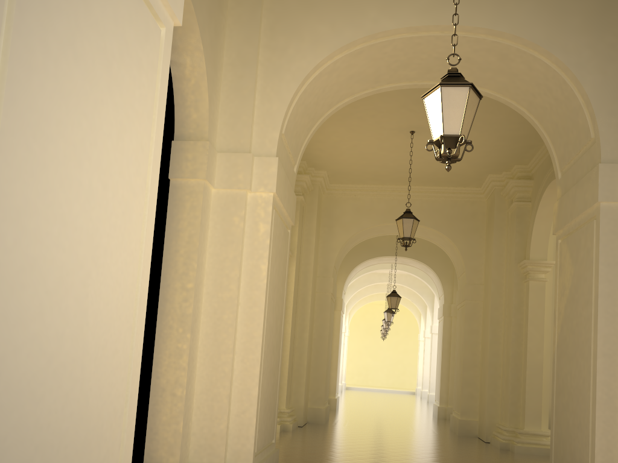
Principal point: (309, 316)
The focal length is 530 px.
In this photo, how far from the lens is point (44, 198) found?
6.60 feet

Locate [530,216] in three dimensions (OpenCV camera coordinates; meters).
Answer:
(5.17, -2.32, 12.31)

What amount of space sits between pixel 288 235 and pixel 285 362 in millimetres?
5841

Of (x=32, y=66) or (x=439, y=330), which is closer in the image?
(x=32, y=66)

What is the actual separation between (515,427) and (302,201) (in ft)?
24.1

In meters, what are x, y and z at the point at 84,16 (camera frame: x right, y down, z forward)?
(-0.94, -1.25, 2.20)

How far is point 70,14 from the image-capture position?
6.92 ft

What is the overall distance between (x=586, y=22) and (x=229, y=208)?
4526 millimetres

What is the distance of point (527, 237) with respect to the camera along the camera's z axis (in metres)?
12.2

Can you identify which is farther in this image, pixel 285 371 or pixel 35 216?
pixel 285 371

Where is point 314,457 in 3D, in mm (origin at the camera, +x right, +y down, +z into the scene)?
(99, 2462, 9143)

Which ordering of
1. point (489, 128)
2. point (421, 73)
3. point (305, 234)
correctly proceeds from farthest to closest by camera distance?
point (305, 234)
point (489, 128)
point (421, 73)

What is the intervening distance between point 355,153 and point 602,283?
789 centimetres

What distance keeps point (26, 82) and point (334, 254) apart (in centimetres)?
1292

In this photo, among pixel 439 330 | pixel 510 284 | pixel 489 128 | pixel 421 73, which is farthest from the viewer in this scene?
pixel 439 330

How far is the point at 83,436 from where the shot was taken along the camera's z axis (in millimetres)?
2382

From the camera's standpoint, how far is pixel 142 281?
9.46ft

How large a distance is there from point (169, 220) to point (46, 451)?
161 inches

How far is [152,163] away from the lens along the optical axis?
115 inches

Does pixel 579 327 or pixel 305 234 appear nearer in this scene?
pixel 579 327

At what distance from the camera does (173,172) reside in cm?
586

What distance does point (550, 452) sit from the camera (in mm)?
6815

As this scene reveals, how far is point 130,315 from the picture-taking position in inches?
109
